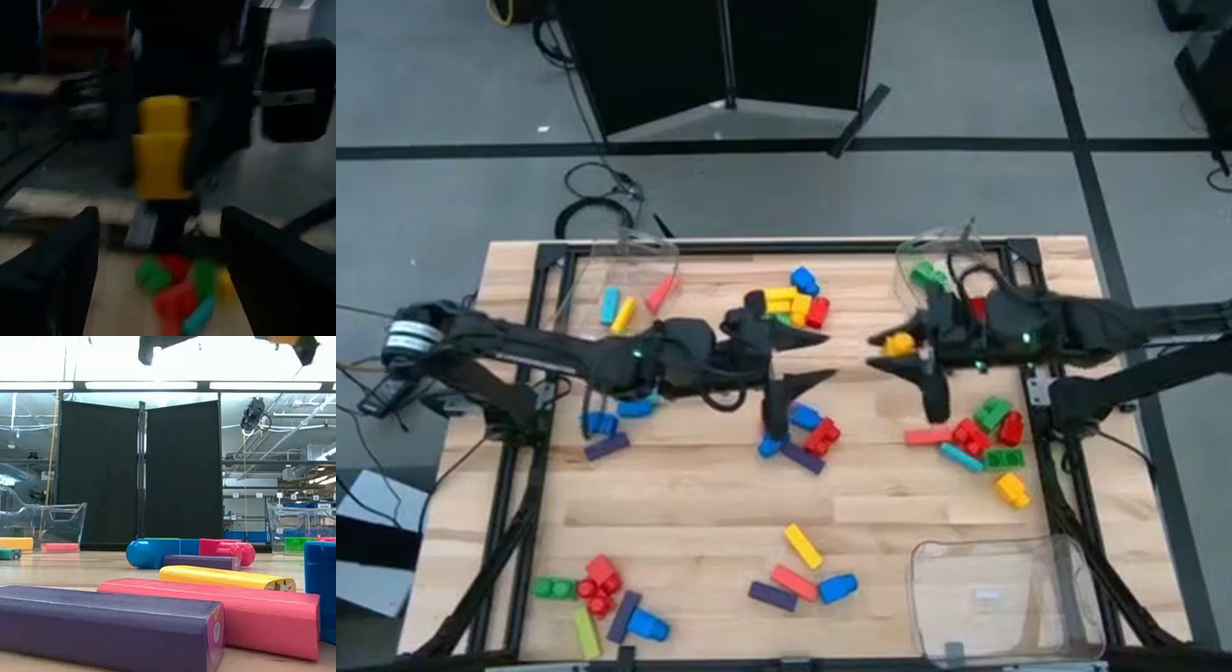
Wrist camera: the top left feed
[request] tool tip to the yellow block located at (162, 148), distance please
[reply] 2.6 in
